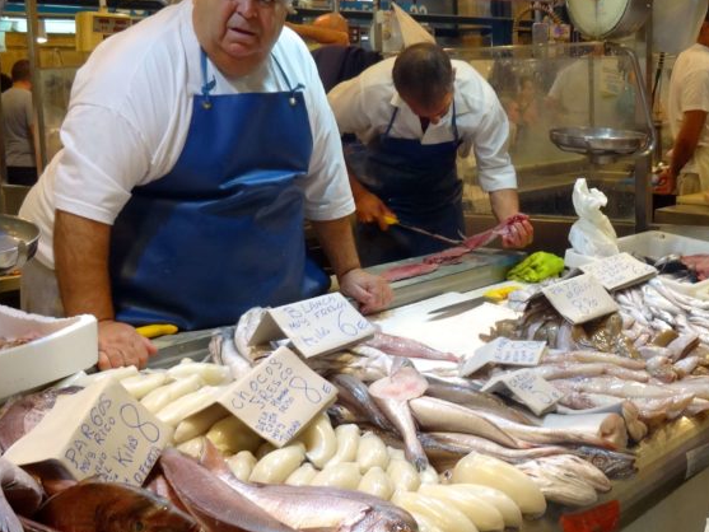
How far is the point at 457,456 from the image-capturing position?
2228 mm

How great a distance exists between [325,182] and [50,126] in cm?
218

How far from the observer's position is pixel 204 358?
2.94 metres

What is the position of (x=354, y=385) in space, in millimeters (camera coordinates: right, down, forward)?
(1, 272, 2467)

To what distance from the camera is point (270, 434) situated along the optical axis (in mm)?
2163

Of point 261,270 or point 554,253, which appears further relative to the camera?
point 554,253

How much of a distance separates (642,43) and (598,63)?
238mm

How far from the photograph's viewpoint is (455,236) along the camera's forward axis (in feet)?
18.0

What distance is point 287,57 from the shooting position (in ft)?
11.6

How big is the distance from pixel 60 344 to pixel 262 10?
1.36 metres

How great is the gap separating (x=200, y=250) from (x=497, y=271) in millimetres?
1338

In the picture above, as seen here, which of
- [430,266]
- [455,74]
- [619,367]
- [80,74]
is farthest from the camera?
[455,74]

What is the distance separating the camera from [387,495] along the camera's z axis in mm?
2006

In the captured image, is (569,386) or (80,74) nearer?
(569,386)

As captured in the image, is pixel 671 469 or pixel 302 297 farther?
pixel 302 297

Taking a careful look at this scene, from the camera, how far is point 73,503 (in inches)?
59.8

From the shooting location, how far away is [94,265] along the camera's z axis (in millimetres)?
3181

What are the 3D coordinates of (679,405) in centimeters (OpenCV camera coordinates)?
(77, 33, 251)

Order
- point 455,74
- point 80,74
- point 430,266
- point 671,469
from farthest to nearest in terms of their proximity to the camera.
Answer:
point 455,74 > point 430,266 > point 80,74 > point 671,469

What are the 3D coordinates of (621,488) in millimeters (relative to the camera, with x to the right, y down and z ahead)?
(549, 457, 2174)

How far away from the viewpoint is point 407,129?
5226 millimetres

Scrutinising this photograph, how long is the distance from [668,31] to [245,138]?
9.38 feet

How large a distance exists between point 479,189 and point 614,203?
82 centimetres
